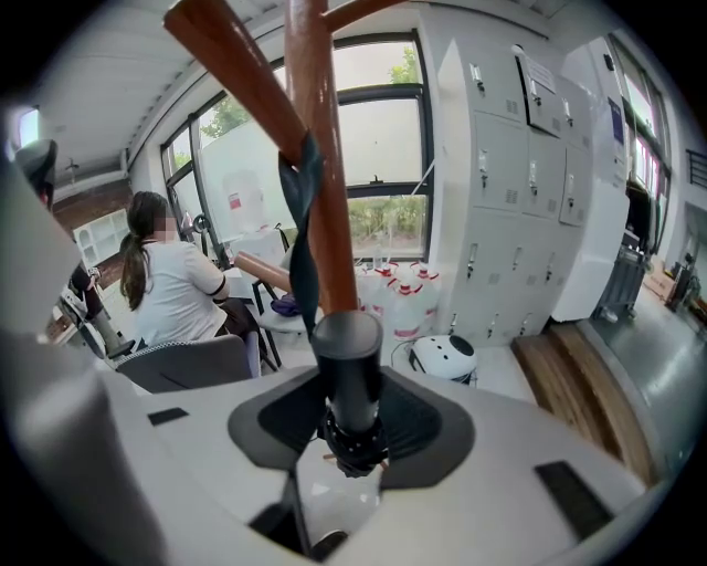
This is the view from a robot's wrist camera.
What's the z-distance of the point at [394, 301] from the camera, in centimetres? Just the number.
103.3
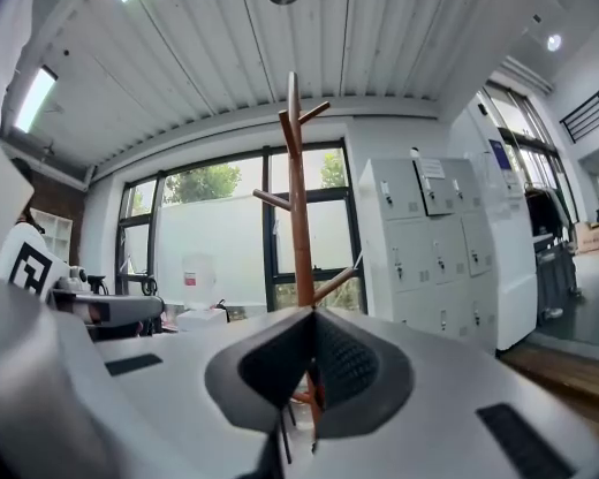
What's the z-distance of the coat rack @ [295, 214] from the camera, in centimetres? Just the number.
31.7
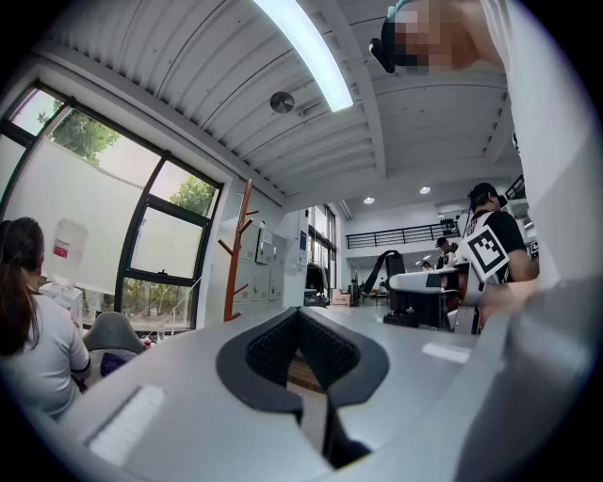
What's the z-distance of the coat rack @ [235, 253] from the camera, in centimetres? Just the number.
60.8
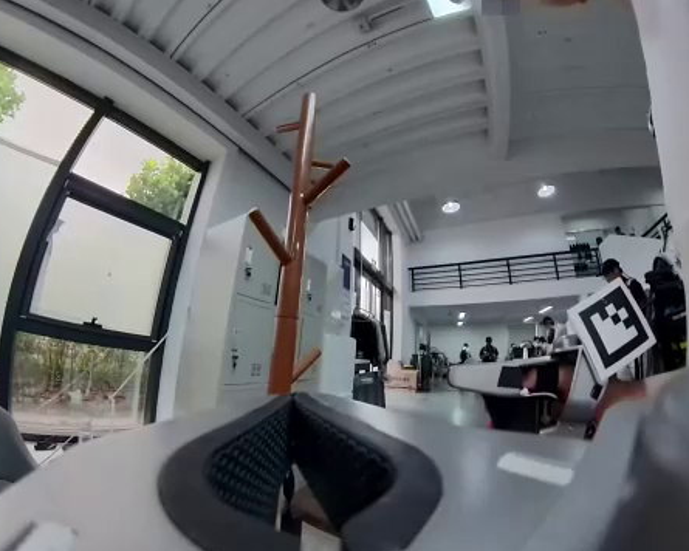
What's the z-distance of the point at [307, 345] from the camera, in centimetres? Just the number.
156.9
